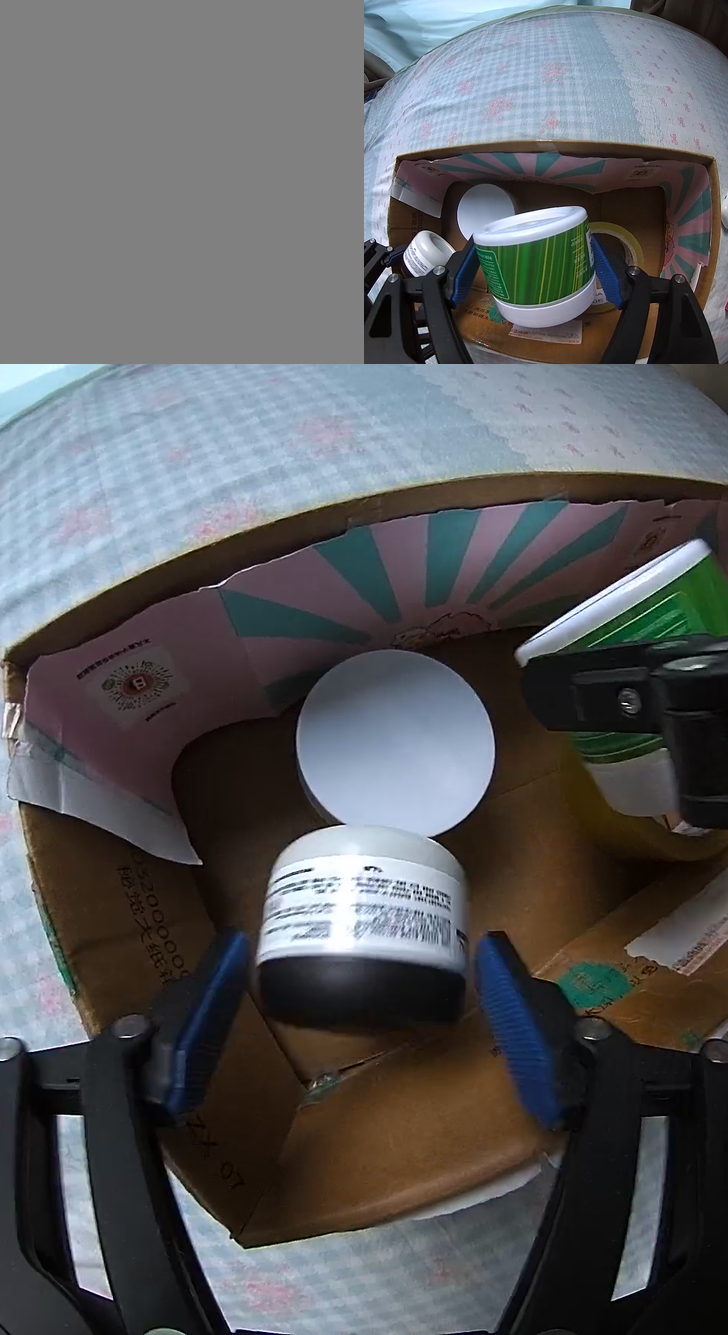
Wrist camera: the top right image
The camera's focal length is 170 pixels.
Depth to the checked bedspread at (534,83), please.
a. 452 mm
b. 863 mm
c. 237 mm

c.

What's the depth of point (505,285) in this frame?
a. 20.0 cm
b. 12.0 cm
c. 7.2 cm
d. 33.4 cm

c.

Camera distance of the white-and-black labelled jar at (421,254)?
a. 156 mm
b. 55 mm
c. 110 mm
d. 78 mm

c.

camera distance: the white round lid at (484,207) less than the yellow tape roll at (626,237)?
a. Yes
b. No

b.

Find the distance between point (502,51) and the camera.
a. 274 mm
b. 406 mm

a.

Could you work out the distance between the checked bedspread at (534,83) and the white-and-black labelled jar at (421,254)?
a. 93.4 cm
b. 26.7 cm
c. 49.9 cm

b.

